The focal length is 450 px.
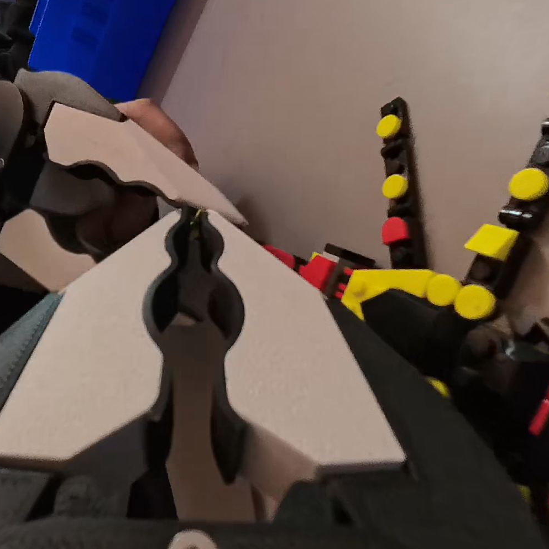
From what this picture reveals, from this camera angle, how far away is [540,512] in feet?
0.367

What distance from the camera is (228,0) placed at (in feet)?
1.005

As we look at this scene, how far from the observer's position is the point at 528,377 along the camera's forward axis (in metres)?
0.105

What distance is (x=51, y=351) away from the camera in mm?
76

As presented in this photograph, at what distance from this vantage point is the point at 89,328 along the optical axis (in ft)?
0.269

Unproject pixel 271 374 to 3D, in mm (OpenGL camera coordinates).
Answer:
(-1, -17, -79)

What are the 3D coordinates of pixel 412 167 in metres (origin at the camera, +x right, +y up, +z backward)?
(0.045, 0.037, -0.160)

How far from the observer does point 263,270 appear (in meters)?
0.105

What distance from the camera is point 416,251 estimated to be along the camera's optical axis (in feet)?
0.478

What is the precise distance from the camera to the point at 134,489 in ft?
0.758

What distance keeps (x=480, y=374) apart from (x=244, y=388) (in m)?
0.062

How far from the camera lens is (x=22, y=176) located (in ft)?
0.609

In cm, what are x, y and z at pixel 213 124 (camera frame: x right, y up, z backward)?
(-4.1, 9.8, -28.0)

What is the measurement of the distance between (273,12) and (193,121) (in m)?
0.087
